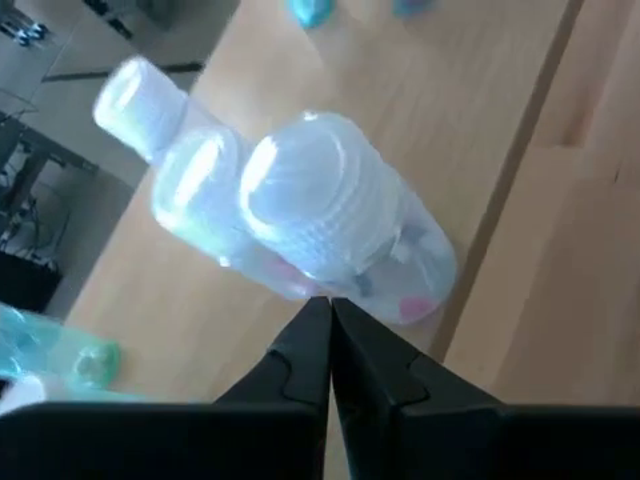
(1) Would 'it's to the left of the bottle @ <335, 212>' be a correct hint for locating the white cap @ <142, 102> in this photo?
A: yes B: no
Solution: A
(2) To tow the white cap @ <142, 102> farther from the bottle @ <335, 212>, which way should the robot drag it, right or left?
A: left B: right
Solution: A
(3) If someone viewed this photo upside down, would the white cap @ <142, 102> look lower than the bottle @ <335, 212> to them?
A: no B: yes
Solution: B
(4) If a depth image from this camera shows near things brighter, would the white cap @ <142, 102> appear darker than the bottle @ <335, 212>?
A: no B: yes
Solution: B
(5) A robot ignoring depth compares the image sizes of the white cap @ <142, 102> and the bottle @ <335, 212>. Would it underestimate or overestimate the true size of the bottle @ <335, 212> relative to the white cap @ <142, 102>?
A: underestimate B: overestimate
Solution: B
